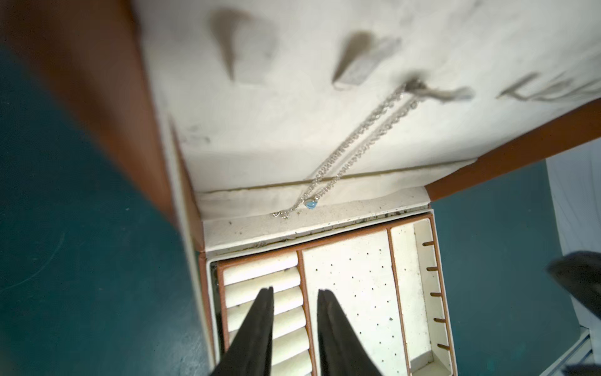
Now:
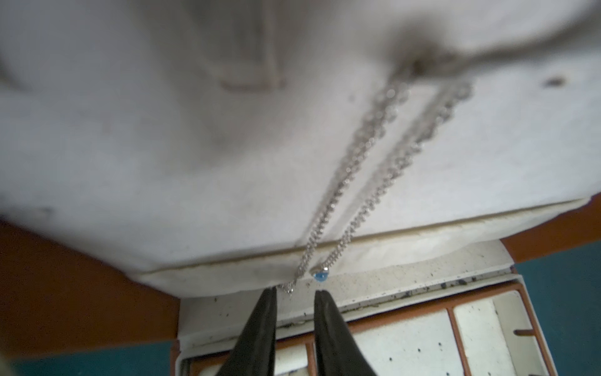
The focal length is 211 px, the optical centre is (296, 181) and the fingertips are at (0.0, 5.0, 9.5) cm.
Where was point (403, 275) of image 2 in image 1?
[362, 208]
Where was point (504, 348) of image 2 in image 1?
[415, 254]
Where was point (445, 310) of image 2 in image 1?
[386, 230]
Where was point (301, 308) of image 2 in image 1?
[293, 228]
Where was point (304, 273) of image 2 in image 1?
[300, 202]
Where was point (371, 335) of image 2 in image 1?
[339, 245]
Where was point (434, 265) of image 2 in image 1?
[382, 201]
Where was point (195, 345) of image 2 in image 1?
[218, 254]
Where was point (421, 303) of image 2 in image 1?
[371, 226]
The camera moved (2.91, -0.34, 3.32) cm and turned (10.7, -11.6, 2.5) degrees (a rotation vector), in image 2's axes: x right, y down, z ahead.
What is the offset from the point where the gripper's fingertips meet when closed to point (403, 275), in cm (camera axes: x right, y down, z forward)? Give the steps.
Match in image 1: (362, 208)
Lens distortion: small, but non-square pixels can throw off triangulation
Depth ≈ 13.1 cm
Right of the camera ≈ 6.6 cm
Down from the camera ≈ 5.5 cm
From the fingertips = (right, down, depth) - fingertips = (6.6, 5.5, 13.1) - (0.0, 5.0, 9.5) = (6.6, 0.5, 3.6) cm
Is that point where the fingertips would close? no
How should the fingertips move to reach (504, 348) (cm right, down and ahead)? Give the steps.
Match in image 1: (415, 254)
Lens distortion: small
Corrected for the turn = (415, 254) rotated by (-10.7, 11.6, -2.5) degrees = (501, 311)
Parallax in y = 311 - 348 = -37 px
Pixels from centre = 311 - 181 = 130 px
Depth = (focal length × move down - pixels from centre × move ahead) / parallax = (211 × (-0.34) - 130 × 3.32) / (-37) = (-71.74 - 431.6) / (-37) = -503.34 / (-37) = 13.6 cm
Right of the camera ≈ 13.5 cm
Down from the camera ≈ 10.1 cm
From the fingertips = (right, down, depth) - fingertips = (13.5, 10.1, 13.6) - (0.0, 5.0, 9.5) = (13.5, 5.1, 4.1) cm
Is that point where the fingertips would close? no
